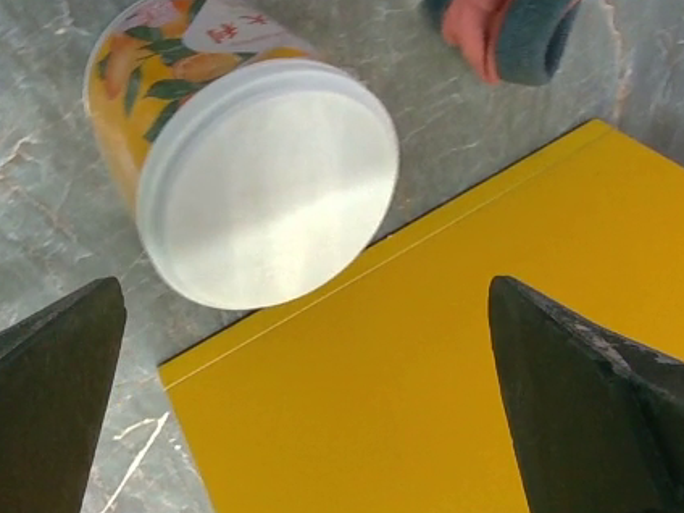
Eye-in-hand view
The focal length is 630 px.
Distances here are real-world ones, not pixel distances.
The segment joining point (113, 108) and point (179, 413) has a length of 138 millimeters.
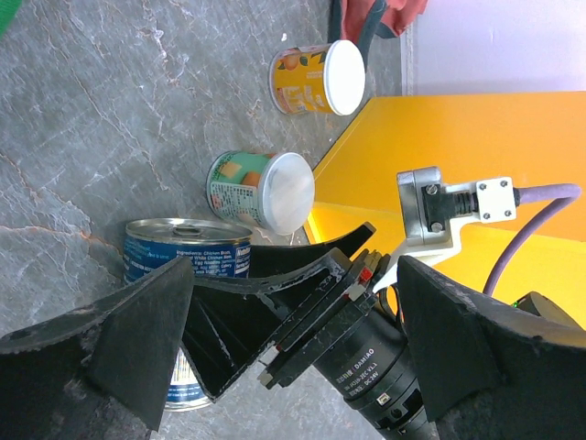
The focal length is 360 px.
The segment joining point (411, 102) and point (335, 308) has a length of 408 millimeters.
